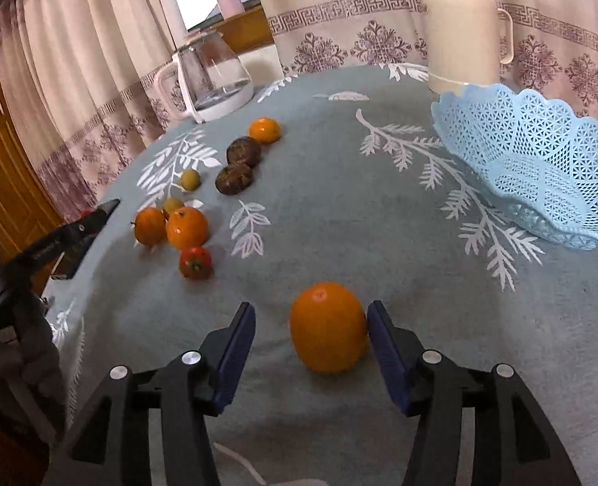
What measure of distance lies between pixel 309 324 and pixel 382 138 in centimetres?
22.3

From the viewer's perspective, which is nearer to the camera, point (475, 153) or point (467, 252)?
point (467, 252)

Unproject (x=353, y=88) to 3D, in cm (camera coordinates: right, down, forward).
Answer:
(8.8, -25.7, 37.2)

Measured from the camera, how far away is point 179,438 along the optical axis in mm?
43

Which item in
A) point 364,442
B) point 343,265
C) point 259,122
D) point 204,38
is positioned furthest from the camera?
point 204,38

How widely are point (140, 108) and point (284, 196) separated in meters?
0.81

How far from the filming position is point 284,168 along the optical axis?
0.854 ft

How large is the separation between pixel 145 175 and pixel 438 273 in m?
0.45

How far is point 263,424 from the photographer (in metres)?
0.11

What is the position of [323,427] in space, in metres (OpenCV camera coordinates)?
(0.010, 0.087, 0.100)

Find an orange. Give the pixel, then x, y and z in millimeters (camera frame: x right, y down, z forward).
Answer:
[327, 327], at (10, 32, 93)

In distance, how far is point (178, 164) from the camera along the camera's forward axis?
368 millimetres

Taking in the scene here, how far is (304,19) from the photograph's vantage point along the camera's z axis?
44.2cm

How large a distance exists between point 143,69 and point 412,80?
76.6 centimetres

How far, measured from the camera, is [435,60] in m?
0.28

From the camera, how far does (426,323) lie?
0.398 ft

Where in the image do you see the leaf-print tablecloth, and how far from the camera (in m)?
(355, 236), 0.176 m

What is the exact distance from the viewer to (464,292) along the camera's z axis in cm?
12.4

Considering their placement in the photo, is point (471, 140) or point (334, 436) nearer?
point (334, 436)
